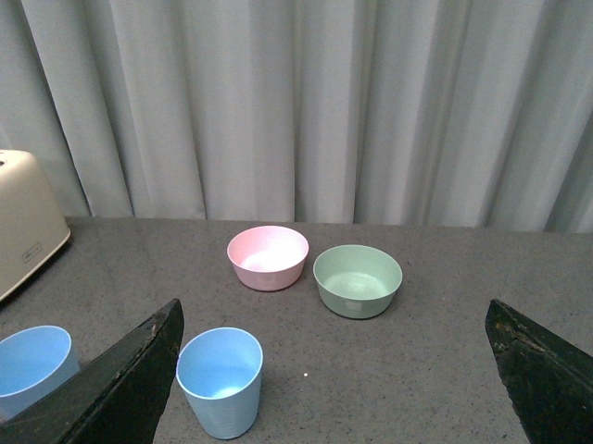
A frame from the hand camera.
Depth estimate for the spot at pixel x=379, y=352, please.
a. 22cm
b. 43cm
b. 43cm
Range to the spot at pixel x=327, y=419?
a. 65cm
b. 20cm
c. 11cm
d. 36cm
d. 36cm
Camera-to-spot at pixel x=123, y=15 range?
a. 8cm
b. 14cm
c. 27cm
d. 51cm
d. 51cm
